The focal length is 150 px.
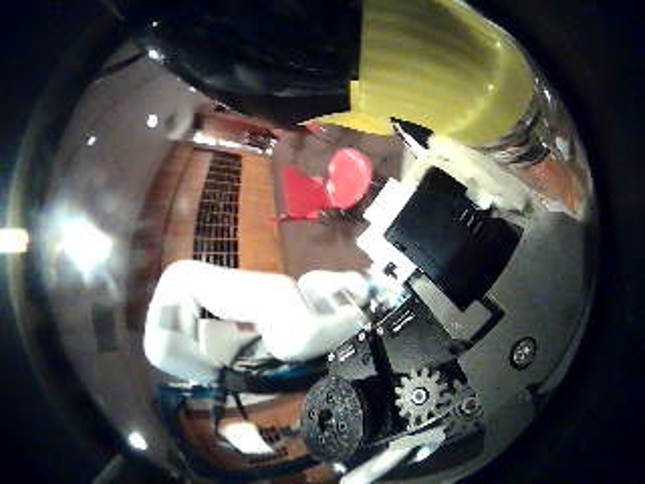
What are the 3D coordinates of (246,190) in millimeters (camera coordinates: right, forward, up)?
(-1655, 3126, 1064)

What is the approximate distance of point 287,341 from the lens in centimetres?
17.0

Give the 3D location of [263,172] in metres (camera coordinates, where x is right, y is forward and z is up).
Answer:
(-1.452, 3.507, 1.647)

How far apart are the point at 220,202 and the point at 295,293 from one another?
10.795ft

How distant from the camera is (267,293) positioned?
213 mm

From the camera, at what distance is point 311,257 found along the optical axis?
2.239 metres

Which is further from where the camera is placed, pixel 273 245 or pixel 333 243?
pixel 273 245

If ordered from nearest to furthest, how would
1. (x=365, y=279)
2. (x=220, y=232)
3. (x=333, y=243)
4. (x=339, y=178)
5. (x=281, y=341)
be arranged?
1. (x=281, y=341)
2. (x=365, y=279)
3. (x=339, y=178)
4. (x=333, y=243)
5. (x=220, y=232)

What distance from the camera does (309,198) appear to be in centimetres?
110.8

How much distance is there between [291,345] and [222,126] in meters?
5.567

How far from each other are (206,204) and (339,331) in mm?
3354

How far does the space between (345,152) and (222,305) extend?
1203mm

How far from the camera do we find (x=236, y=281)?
8.08 inches

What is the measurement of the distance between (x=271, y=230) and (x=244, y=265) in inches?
36.26

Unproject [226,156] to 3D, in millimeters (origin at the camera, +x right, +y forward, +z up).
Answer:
(-2306, 3080, 2005)

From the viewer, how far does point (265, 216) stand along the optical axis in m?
3.193

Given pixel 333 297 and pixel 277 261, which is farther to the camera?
pixel 277 261

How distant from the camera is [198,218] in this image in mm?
2370

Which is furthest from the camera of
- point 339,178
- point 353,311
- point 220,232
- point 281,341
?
point 220,232

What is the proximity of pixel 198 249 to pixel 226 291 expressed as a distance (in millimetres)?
2891

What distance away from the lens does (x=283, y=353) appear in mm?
166

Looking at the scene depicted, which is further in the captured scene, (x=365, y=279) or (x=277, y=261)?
(x=277, y=261)

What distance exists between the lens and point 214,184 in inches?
107.63
